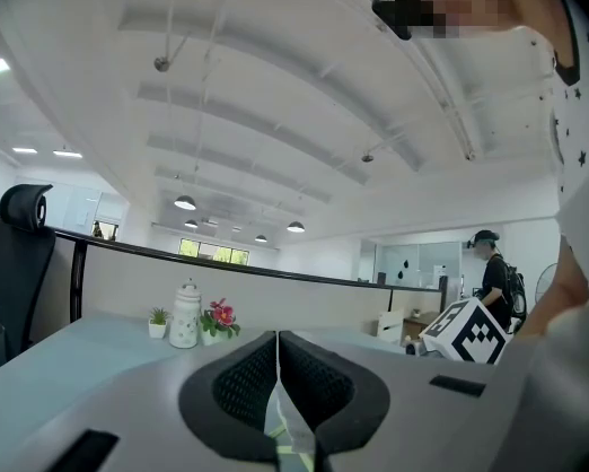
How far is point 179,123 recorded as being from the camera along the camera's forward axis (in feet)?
8.83

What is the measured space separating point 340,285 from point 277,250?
5.52 metres

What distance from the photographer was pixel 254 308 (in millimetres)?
648

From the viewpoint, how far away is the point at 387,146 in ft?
8.79

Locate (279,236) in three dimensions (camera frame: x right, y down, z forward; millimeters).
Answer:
(-588, 18, 6581)

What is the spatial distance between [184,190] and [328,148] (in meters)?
4.55

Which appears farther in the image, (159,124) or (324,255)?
(324,255)

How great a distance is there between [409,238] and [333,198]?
2.51m

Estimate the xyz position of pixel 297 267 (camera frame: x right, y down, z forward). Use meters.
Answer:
(0.111, 1.109, 6.016)

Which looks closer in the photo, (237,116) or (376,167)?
(237,116)

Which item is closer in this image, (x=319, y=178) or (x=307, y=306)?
(x=307, y=306)

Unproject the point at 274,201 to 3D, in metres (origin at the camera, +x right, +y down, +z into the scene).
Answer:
(-0.662, -1.187, 5.748)

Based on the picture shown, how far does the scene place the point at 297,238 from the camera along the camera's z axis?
6.41 metres

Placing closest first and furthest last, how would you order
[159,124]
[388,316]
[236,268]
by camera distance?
[236,268]
[388,316]
[159,124]

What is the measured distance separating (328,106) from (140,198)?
4.92m

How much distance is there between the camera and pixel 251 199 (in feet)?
17.53

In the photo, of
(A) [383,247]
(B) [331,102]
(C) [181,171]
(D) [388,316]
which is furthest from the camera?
(A) [383,247]

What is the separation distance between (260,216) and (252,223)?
0.39 m

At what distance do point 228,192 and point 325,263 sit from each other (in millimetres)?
3749

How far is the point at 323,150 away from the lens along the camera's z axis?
3.62 meters

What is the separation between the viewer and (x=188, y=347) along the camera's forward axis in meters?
0.35

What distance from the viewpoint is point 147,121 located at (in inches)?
95.69

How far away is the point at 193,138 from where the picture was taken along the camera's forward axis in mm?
3176
